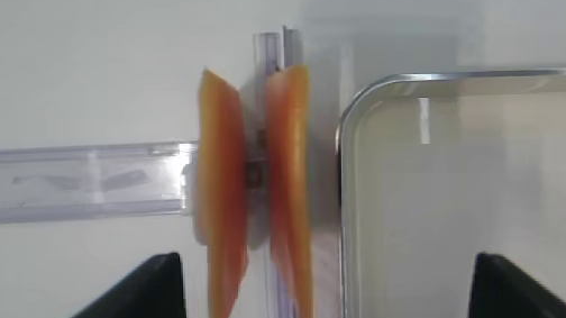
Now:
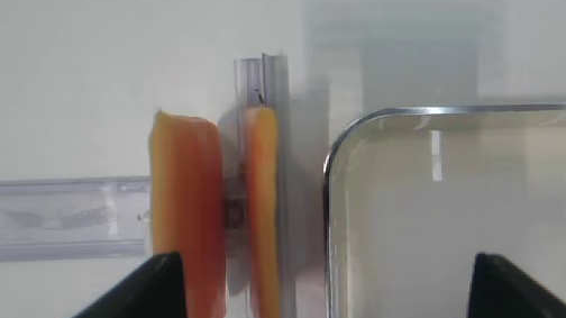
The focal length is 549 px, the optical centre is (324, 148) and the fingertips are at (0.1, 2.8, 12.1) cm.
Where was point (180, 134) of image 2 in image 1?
[221, 93]
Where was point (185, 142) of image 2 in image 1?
[225, 102]
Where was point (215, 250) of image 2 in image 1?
[241, 206]
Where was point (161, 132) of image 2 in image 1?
[208, 88]
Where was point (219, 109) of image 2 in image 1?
[240, 80]
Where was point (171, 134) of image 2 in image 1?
[216, 92]
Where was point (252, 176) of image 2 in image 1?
[278, 136]
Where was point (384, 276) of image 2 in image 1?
[389, 233]
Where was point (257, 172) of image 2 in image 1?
[288, 129]
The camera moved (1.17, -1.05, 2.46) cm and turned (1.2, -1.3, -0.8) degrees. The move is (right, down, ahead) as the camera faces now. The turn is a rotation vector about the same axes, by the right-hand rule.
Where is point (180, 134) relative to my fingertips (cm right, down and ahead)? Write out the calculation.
In image 1: (221, 93)
Lens distortion: small
Corrected for the turn = (221, 93) rotated by (-1.2, 1.3, 0.8) degrees = (235, 103)
Shift in x = 235 − 180 = 55 px
Pixels from centre = 235 − 324 = -89 px
Depth = (focal length × move right − pixels from centre × move ahead) / shift = (549 × 1.17 − (-89) × 2.46) / 55 = (642.33 − (-218.94)) / 55 = 861.27 / 55 = 15.7 cm
Right of the camera = (x − centre x) × depth / focal length = (180 − 324) × 15.7 / 549 = -4.1 cm
Down from the camera = (y − centre y) × depth / focal length = (134 − 148) × 15.7 / 549 = -0.4 cm
From the fingertips = (right, down, depth) − fingertips = (-4.1, -0.4, 15.7) − (0.1, 2.8, 12.1) = (-4.2, -3.2, 3.6) cm
Would closing now pinch that exact spot? no
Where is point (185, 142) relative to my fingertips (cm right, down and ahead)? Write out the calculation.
In image 1: (225, 102)
Lens distortion: small
Corrected for the turn = (225, 102) rotated by (-1.2, 1.3, 0.8) degrees = (239, 112)
Shift in x = 239 − 185 = 54 px
Pixels from centre = 239 − 324 = -85 px
Depth = (focal length × move right − pixels from centre × move ahead) / shift = (549 × 1.17 − (-85) × 2.46) / 54 = (642.33 − (-209.1)) / 54 = 851.43 / 54 = 15.8 cm
Right of the camera = (x − centre x) × depth / focal length = (185 − 324) × 15.8 / 549 = -4.0 cm
Down from the camera = (y − centre y) × depth / focal length = (142 − 148) × 15.8 / 549 = -0.2 cm
From the fingertips = (right, down, depth) − fingertips = (-4.0, -0.2, 15.8) − (0.1, 2.8, 12.1) = (-4.1, -3.0, 3.7) cm
Would closing now pinch that exact spot? no
